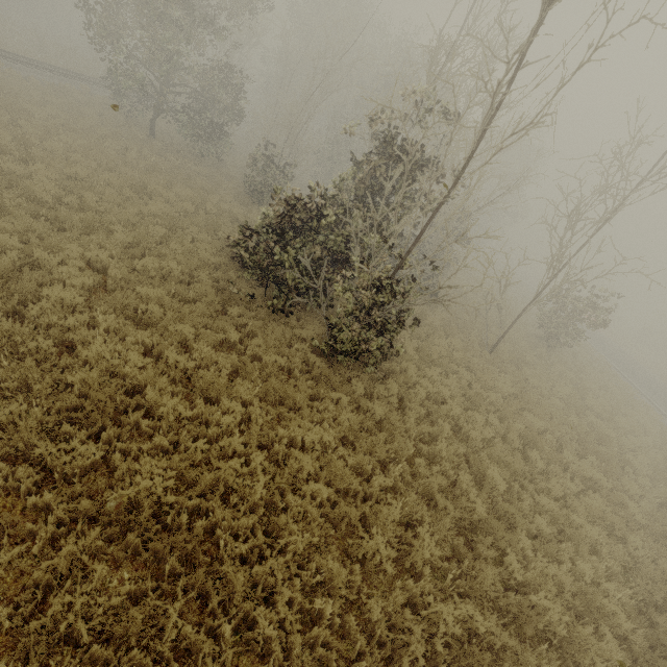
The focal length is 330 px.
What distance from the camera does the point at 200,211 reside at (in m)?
14.3

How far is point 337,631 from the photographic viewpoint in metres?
4.50

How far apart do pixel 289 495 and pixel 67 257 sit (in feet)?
24.8

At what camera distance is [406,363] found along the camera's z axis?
10.6 metres

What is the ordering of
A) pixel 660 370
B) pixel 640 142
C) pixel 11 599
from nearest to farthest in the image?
1. pixel 11 599
2. pixel 640 142
3. pixel 660 370

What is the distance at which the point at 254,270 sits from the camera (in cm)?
1055

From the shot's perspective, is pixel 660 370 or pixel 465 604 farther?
pixel 660 370

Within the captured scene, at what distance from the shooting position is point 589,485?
10273mm

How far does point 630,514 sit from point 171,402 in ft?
40.1

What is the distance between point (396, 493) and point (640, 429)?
1505 centimetres

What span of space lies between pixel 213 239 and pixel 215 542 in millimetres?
10952

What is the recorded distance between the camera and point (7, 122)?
1365 centimetres

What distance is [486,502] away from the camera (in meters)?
7.14

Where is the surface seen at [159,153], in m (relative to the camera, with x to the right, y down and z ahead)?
(-10.02, -10.38, 19.25)

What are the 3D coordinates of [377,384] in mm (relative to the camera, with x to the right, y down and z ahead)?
(1221, 1394, 9195)

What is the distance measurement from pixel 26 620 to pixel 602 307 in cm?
2468

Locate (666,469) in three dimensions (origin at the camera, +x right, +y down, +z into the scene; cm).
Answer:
(1324, 541, 1327)

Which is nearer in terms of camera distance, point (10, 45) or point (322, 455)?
point (322, 455)

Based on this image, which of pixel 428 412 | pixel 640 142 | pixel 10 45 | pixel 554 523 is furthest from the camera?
pixel 10 45

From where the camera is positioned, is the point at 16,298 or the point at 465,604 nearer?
the point at 465,604

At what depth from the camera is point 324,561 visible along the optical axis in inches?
188
